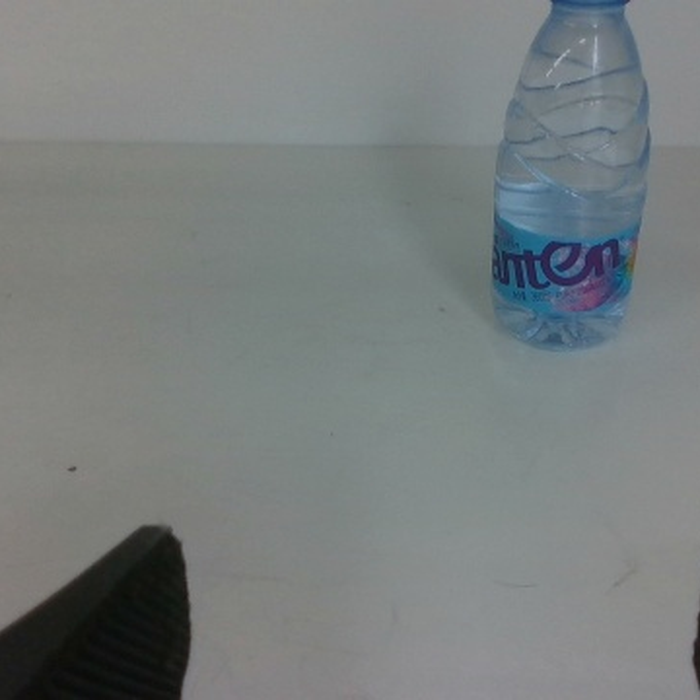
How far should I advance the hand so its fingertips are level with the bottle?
I'd say 10.2 inches.
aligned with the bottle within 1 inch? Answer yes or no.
no
